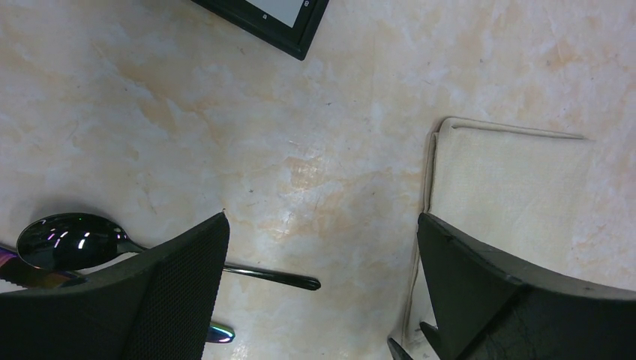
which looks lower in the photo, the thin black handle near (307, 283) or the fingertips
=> In the photo, the thin black handle near (307, 283) appears lower than the fingertips.
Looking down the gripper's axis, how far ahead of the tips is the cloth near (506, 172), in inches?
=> Close to 6.2 inches.
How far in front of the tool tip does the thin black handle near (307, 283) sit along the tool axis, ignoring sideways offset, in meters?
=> Still 0.033 meters.
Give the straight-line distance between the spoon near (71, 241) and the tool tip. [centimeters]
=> approx 15.1 centimeters
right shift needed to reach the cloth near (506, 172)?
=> yes
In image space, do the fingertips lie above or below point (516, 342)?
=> In the photo, the fingertips are above point (516, 342).
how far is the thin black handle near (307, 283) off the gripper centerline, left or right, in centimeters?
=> 1.4 centimeters left, roughly.
